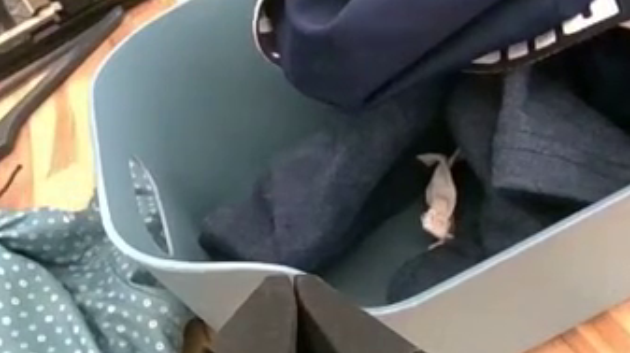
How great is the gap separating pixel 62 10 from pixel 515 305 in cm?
64.8

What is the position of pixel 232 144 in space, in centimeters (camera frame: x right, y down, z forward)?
(-4.5, -1.7, 32.4)

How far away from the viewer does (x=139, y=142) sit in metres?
0.27

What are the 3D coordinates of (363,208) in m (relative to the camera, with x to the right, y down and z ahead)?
(0.020, 0.014, 0.265)

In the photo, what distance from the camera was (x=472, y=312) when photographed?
18.8 cm

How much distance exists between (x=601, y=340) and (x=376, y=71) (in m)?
0.13

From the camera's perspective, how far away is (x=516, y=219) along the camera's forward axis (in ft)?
0.72

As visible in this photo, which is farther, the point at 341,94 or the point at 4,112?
the point at 4,112

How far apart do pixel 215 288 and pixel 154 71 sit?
0.15 metres

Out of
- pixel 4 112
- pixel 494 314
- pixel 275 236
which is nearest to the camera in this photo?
pixel 494 314

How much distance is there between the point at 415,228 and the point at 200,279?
143mm

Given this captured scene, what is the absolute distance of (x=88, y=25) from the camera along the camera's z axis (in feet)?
2.30

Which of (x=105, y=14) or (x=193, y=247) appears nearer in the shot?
(x=193, y=247)

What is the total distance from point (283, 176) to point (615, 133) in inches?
4.97

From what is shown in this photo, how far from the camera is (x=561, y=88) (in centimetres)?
22.1

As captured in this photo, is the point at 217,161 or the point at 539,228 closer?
the point at 539,228

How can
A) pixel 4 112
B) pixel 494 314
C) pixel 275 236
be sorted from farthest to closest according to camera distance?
pixel 4 112
pixel 275 236
pixel 494 314

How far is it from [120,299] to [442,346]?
0.15 metres

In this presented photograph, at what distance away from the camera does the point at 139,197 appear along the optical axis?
233mm

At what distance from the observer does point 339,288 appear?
27.9cm

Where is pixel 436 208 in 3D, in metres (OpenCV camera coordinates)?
(0.051, 0.014, 0.270)

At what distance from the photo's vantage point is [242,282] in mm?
167

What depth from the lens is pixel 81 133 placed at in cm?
50.4
